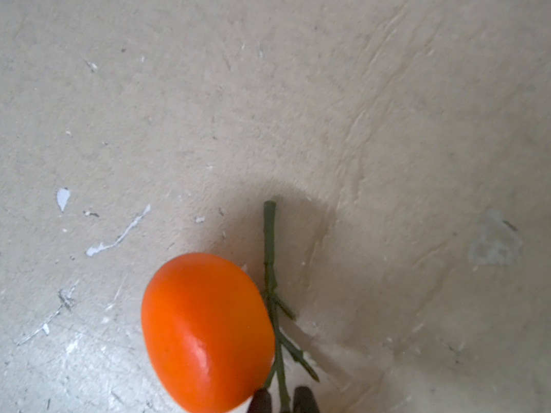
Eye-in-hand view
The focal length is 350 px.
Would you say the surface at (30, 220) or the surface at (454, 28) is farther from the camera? The surface at (30, 220)
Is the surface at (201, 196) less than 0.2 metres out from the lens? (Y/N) Y
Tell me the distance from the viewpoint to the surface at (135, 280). 0.128 metres
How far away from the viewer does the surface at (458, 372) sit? 0.115 metres
